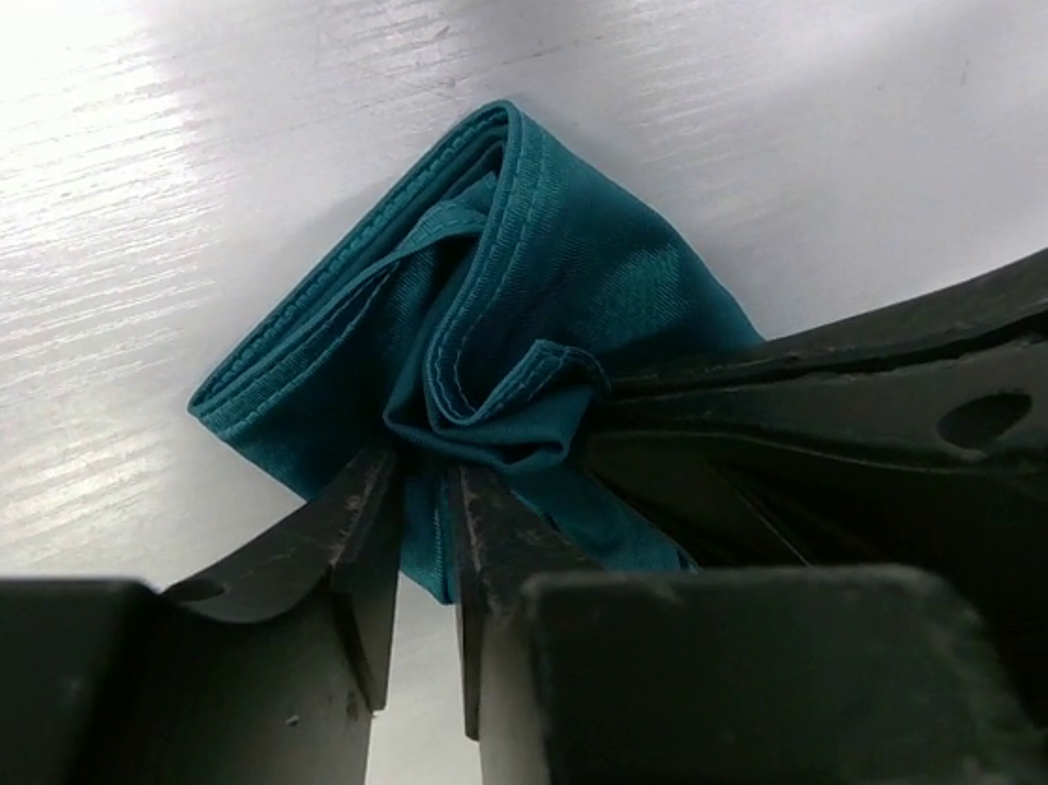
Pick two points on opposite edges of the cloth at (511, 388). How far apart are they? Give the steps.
Actual span ≈ 7.6 cm
Edges: (405, 529), (648, 210)
Span in the image = √((648 − 405)² + (529 − 210)²) = 401 px
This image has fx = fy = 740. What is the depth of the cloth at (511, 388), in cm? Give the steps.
Depth = focal length × actual span ÷ span in the image = 740 × 7.6 ÷ 401 = 14.0 cm
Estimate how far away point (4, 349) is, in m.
0.130
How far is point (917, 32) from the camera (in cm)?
15.1
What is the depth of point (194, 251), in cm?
13.2
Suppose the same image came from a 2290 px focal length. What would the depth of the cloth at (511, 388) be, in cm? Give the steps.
Depth = focal length × actual span ÷ span in the image = 2290 × 7.6 ÷ 401 = 43.4 cm
